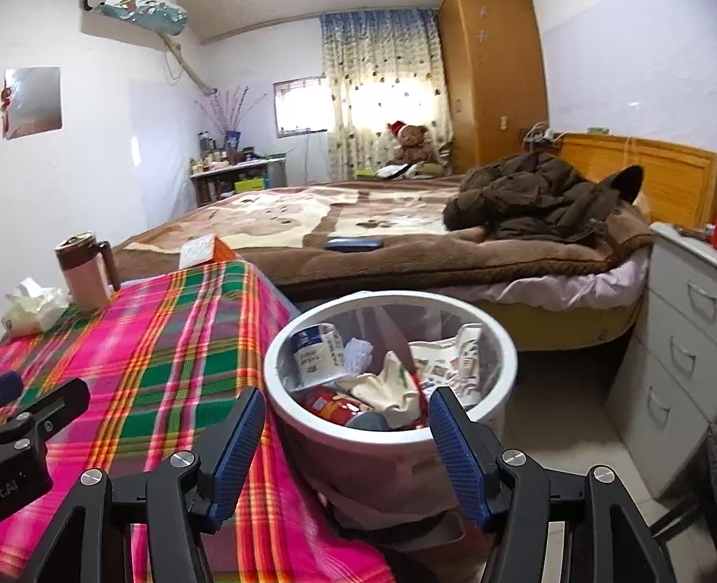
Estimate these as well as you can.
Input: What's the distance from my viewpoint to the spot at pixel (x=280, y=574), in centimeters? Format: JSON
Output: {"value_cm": 12.5}
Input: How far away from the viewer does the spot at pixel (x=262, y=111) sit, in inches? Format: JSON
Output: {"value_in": 98.4}
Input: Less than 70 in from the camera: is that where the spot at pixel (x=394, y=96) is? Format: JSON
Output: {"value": false}
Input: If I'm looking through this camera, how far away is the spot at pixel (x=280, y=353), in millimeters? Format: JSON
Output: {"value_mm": 315}
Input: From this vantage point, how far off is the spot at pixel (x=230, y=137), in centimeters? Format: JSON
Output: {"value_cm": 255.2}
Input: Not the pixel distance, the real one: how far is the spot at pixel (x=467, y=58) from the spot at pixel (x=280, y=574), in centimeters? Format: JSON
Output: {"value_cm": 234.1}
